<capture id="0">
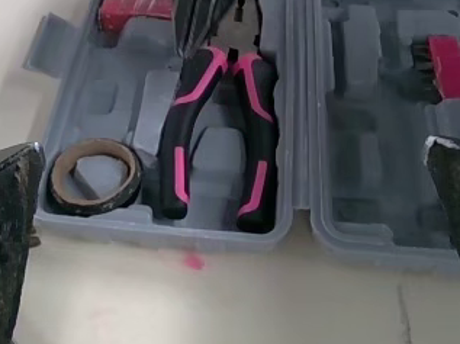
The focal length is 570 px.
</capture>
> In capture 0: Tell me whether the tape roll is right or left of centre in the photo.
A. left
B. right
A. left
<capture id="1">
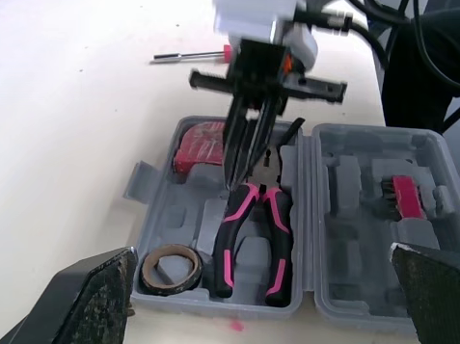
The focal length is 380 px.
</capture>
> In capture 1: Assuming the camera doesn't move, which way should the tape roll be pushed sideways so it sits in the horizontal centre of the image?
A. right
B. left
A. right
